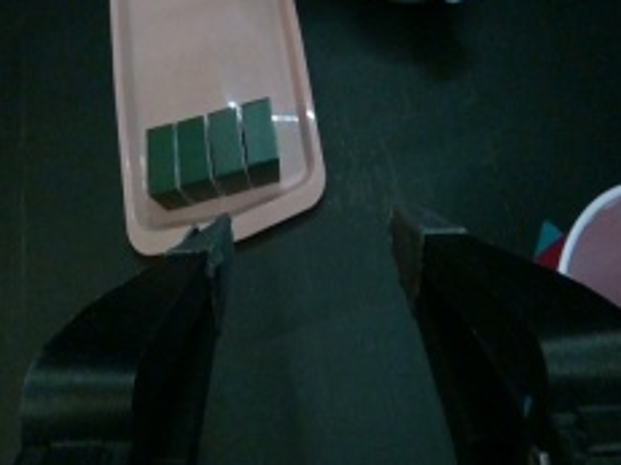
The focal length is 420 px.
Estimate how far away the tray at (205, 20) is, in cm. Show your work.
Physical size ≈ 15.2 cm
Opposite edges: (117, 91), (306, 59)
Apparent size = √((306 - 117)² + (91 - 59)²) = 192 px
Distance = focal length · physical size / apparent size = 420 · 15.2 / 192 = 33.2 cm
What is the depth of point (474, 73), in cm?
34.0
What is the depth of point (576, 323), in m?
0.075
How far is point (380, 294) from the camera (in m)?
0.301
